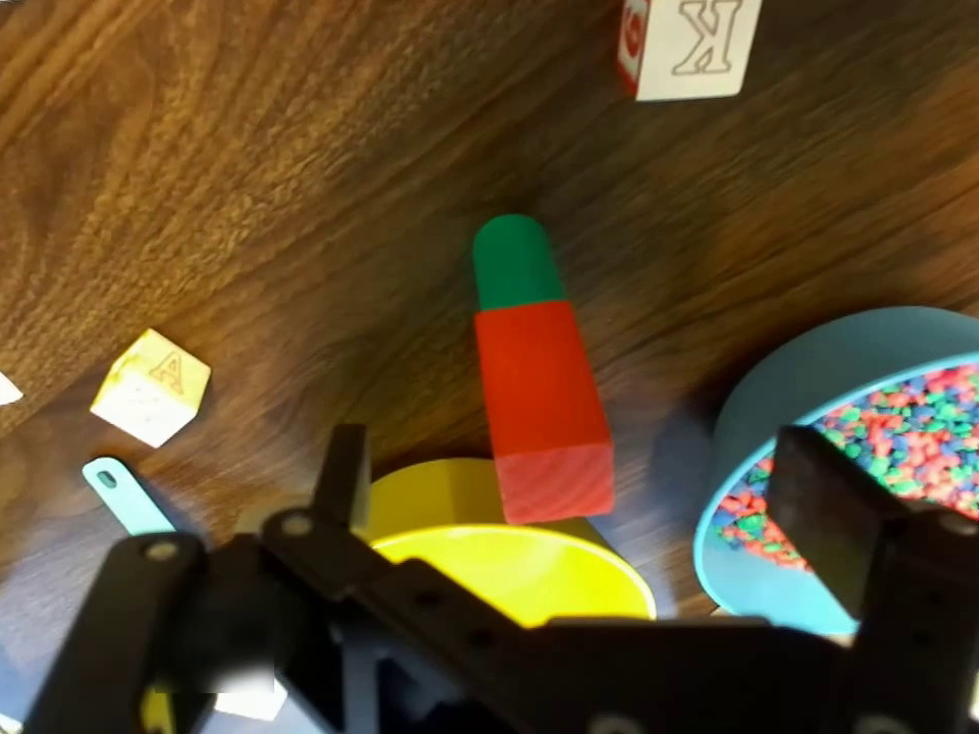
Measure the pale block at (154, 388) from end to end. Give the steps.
Physical span ≈ 4.0 cm
Endpoints: (128, 433), (179, 347)
Apparent span = √((179 − 128)² + (433 − 347)²) = 100 px
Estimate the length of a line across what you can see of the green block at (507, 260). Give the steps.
Physical span ≈ 2.6 cm
Endpoints: (475, 265), (551, 255)
Apparent span = √((551 − 475)² + (265 − 255)²) = 77 px
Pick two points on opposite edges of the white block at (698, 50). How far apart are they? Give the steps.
Physical span ≈ 3.7 cm
Endpoints: (618, 50), (750, 50)
Apparent span = 750 − 618 = 132 px
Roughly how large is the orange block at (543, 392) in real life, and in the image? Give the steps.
Physical span ≈ 6.4 cm
Endpoints: (529, 304), (564, 517)
Apparent span = √((564 − 529)² + (517 − 304)²) = 216 px
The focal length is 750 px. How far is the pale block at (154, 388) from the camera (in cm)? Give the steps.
Depth = focal length × physical span / apparent span = 750 × 4.0 / 100 = 30.0 cm
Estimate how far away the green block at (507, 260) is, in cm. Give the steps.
Depth = focal length × physical span / apparent span = 750 × 2.6 / 77 = 25.3 cm
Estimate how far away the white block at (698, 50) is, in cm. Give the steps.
Depth = focal length × physical span / apparent span = 750 × 3.7 / 132 = 21.0 cm
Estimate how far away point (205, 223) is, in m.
0.27
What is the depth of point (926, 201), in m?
0.28
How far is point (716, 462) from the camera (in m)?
0.31
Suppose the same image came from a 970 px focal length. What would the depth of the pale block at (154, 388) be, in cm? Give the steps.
Depth = focal length × physical span / apparent span = 970 × 4.0 / 100 = 38.8 cm
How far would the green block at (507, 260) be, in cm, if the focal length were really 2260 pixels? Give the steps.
Depth = focal length × physical span / apparent span = 2260 × 2.6 / 77 = 76.3 cm
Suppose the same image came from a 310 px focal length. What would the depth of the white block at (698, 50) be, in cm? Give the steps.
Depth = focal length × physical span / apparent span = 310 × 3.7 / 132 = 8.7 cm
